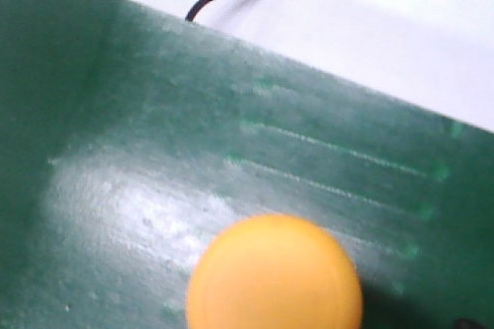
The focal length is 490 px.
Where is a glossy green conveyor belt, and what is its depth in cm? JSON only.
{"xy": [135, 129], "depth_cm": 18.9}
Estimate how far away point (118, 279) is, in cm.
18.2
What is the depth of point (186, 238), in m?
0.18
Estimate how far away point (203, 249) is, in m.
0.18
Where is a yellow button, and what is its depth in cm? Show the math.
Position in the image: (275, 305)
Edge pixels: (187, 306), (361, 306)
Span in the image = 361 - 187 = 174 px
Actual span ≈ 4.2 cm
Depth = focal length × actual span / span in the image = 490 × 4.2 / 174 = 11.8 cm
